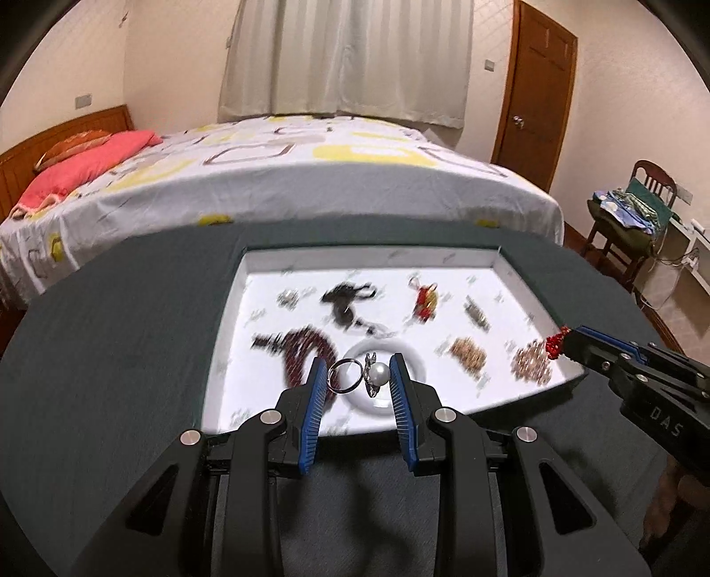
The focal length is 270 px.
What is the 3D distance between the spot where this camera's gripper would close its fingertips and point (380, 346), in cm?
10.6

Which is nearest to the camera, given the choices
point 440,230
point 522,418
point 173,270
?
point 522,418

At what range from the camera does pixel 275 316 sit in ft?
0.838

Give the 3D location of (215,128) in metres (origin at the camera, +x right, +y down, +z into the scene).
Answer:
(-0.825, -0.976, 1.194)

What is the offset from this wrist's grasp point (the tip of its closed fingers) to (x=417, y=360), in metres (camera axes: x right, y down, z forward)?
(0.050, 0.019, 0.092)

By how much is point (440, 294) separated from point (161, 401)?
0.992 ft

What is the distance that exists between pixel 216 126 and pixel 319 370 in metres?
1.809

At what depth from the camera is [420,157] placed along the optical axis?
0.556 metres

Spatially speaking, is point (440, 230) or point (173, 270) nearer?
point (173, 270)

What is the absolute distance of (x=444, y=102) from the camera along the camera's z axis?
57.80 inches

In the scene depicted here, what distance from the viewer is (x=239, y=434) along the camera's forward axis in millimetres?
66

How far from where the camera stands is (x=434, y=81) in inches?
53.28

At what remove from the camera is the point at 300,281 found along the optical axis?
29.8 centimetres

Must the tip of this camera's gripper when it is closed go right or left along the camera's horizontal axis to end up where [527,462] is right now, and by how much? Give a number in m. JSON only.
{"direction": "right", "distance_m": 0.045}

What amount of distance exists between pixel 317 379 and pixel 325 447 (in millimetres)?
95

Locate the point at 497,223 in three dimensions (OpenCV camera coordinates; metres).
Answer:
(0.318, -0.169, 0.549)

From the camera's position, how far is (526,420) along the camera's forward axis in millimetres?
184

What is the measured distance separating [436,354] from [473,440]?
0.174 metres

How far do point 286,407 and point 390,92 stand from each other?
1.897 meters

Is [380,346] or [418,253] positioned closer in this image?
[380,346]

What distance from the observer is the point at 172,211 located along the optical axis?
437mm

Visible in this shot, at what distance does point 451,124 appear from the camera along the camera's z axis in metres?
1.593

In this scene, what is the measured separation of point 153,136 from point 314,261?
1.529 metres

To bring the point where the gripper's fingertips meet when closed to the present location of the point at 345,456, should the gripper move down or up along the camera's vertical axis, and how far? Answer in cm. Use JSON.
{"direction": "down", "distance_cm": 7.4}

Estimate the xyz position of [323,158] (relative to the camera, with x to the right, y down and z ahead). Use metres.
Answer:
(-0.069, -0.272, 0.483)

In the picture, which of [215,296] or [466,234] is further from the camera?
[466,234]

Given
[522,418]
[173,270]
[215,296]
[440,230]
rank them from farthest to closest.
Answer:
[440,230], [173,270], [215,296], [522,418]
